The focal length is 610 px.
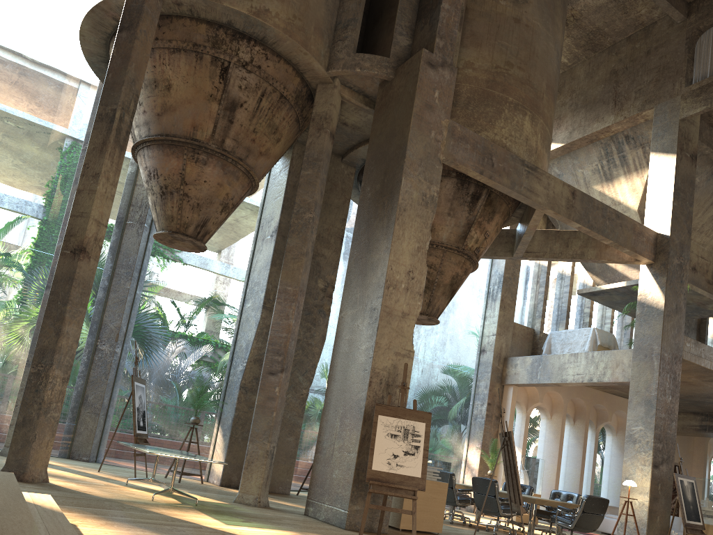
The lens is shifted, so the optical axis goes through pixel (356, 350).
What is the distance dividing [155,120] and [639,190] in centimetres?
1133

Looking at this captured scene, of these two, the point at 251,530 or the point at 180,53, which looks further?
the point at 180,53

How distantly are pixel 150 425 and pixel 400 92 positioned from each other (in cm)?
3712

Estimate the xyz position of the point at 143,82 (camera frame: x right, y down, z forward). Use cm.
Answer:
(-305, -384, 877)

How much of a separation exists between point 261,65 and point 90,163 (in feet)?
9.52

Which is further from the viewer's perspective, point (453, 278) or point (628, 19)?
point (628, 19)

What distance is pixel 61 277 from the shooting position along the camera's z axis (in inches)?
284

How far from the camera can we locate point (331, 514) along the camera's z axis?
7.64 metres

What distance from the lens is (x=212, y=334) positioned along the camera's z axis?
161 feet

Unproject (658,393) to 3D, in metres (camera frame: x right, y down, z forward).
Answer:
(5.79, 0.84, 11.74)

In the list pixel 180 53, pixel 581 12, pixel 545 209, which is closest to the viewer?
pixel 180 53

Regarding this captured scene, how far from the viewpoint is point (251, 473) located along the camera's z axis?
27.4 ft

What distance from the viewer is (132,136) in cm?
933

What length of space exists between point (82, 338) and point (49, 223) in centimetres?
857

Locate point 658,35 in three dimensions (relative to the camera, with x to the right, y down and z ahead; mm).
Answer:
(6753, -7046, 13689)

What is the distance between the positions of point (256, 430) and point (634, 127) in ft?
37.8

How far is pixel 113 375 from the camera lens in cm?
1130

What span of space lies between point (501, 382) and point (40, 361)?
11553 mm

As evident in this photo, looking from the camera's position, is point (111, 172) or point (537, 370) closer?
point (111, 172)

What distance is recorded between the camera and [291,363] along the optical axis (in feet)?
28.9

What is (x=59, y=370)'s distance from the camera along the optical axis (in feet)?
23.3

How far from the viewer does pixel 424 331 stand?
58767mm

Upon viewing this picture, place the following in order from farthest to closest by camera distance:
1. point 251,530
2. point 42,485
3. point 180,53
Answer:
point 180,53, point 42,485, point 251,530
